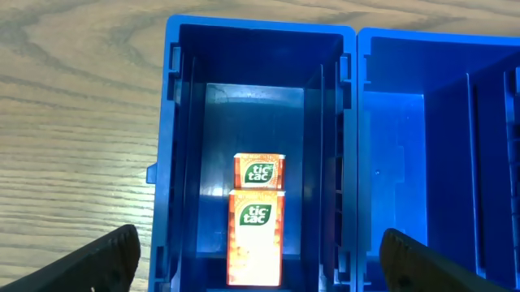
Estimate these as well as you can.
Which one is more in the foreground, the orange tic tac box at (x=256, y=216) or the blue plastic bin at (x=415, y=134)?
the orange tic tac box

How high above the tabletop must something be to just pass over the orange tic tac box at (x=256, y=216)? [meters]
0.053 m

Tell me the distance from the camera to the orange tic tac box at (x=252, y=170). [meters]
0.170 m

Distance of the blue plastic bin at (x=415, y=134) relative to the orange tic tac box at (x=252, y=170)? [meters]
0.142 m

